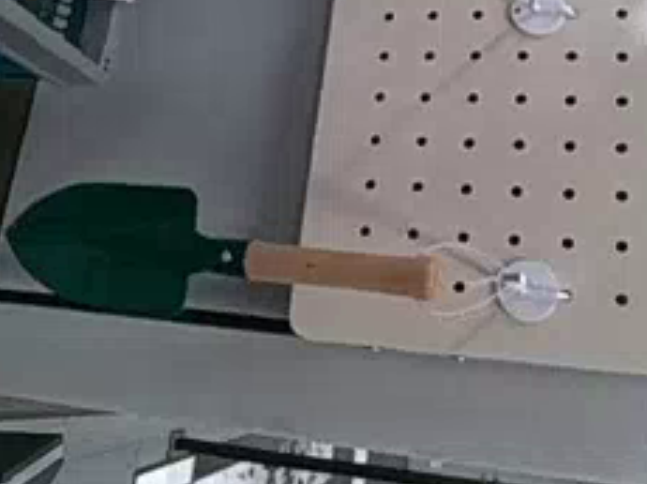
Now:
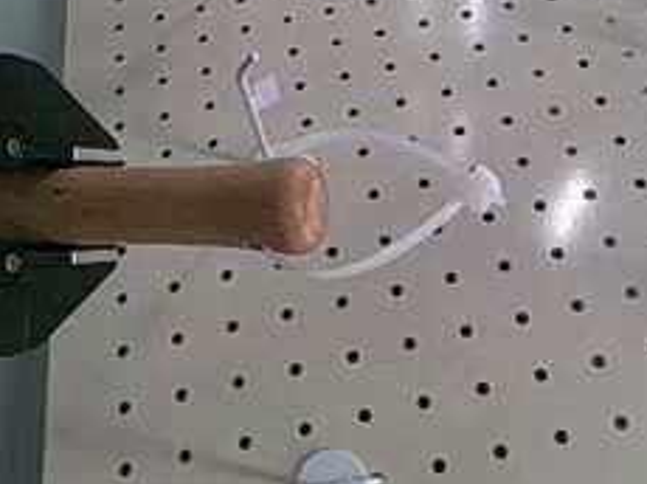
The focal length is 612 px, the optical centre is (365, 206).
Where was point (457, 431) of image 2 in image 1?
[645, 278]
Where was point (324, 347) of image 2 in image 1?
[547, 181]
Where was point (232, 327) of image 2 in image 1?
[468, 144]
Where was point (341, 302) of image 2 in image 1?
[569, 146]
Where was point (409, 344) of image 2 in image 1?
[621, 196]
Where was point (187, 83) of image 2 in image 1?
out of view
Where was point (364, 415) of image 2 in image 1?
[567, 242]
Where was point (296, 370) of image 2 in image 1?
[517, 191]
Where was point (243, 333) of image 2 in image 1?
[478, 151]
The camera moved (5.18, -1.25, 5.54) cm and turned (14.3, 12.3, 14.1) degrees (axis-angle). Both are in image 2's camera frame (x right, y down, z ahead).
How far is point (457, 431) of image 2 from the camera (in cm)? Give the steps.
Match in image 1: (645, 278)
Lens distortion: small
Corrected for the turn = (645, 278) rotated by (-14.3, -12.3, -14.1) degrees = (535, 373)
Shift in x = 535 - 457 = 78 px
Pixels from centre = 535 - 365 = 170 px
Depth = (focal length × move right - pixels from centre × move ahead) / shift = (612 × 5.18 - 170 × 5.54) / 78 = (3170.16 - 941.8) / 78 = 2228.36 / 78 = 28.6 cm
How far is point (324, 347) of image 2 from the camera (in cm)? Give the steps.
Match in image 1: (547, 181)
Lens distortion: small
Corrected for the turn = (547, 181) rotated by (-14.3, -12.3, -14.1) degrees = (420, 306)
Shift in x = 420 - 324 = 96 px
Pixels from centre = 420 - 365 = 55 px
Depth = (focal length × move right - pixels from centre × move ahead) / shift = (612 × 5.18 - 55 × 5.54) / 96 = (3170.16 - 304.7) / 96 = 2865.46 / 96 = 29.8 cm
